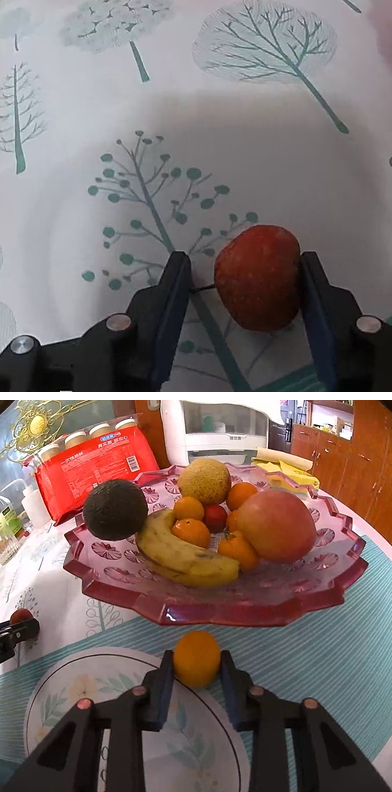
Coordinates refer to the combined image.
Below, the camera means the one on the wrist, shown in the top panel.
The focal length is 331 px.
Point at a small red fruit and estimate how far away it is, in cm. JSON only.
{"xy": [258, 276], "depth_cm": 9.7}
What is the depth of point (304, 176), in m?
0.15
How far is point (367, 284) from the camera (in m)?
0.13
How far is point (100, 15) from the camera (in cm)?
21.0
